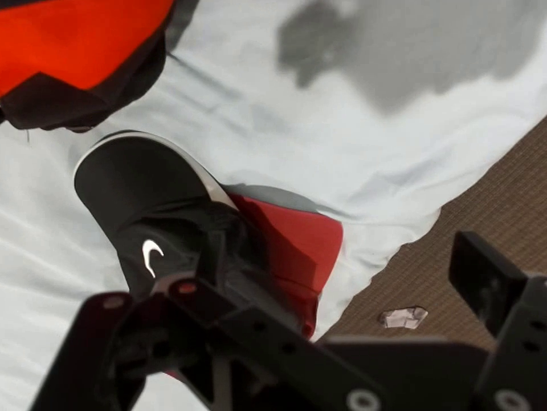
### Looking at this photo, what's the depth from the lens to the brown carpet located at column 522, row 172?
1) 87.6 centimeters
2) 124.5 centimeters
2)

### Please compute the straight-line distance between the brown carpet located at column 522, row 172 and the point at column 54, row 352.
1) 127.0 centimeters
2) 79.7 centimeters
1)

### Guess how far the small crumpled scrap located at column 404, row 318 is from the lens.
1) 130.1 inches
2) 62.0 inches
2)

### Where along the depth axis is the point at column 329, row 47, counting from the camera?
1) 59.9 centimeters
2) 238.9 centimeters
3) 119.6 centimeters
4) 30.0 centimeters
4)

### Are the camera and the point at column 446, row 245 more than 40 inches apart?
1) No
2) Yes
2)

